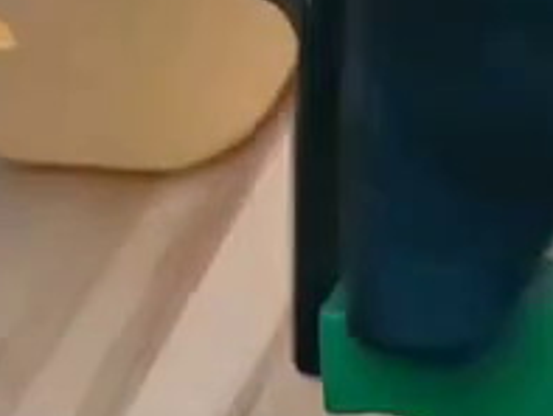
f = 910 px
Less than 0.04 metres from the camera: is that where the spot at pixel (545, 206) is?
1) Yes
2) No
2)
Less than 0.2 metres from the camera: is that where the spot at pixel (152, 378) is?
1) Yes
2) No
2)
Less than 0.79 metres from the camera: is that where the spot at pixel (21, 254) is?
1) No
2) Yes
2)
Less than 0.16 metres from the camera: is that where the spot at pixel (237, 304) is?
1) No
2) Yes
1)
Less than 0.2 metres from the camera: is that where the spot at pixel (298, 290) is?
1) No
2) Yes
2)
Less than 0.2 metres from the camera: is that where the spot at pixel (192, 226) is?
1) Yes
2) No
2)
